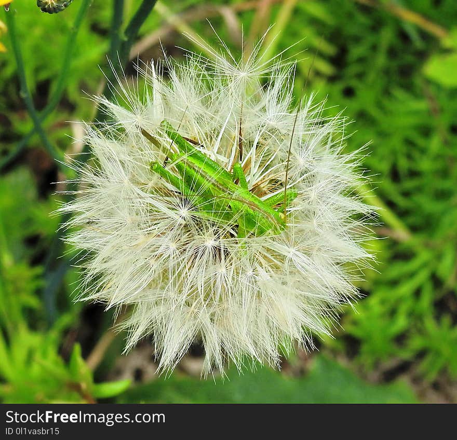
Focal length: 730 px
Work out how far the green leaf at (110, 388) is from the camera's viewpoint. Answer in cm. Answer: 13.3 centimeters.
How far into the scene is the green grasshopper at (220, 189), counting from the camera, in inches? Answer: 4.2 inches.
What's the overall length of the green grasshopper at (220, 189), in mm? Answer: 26 millimeters.
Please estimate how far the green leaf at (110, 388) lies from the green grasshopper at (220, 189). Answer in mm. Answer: 48 millimeters.
